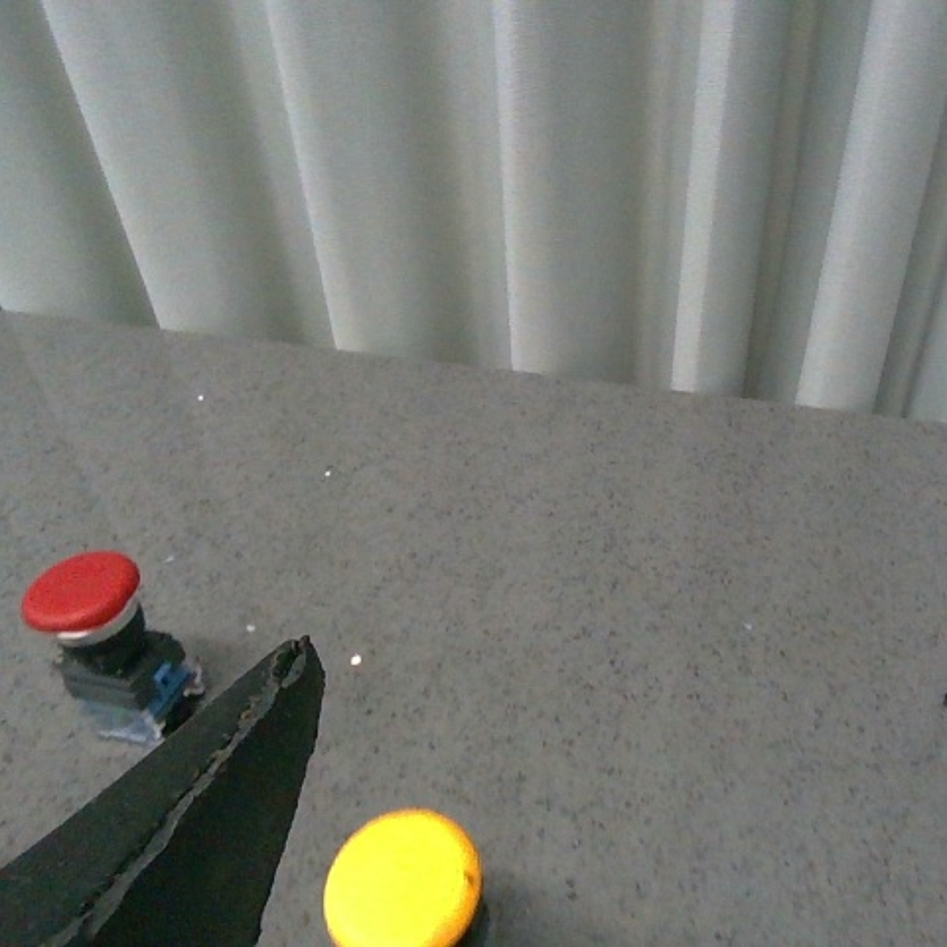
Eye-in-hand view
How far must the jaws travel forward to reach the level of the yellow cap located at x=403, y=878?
around 4.4 centimetres

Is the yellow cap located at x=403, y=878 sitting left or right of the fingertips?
left

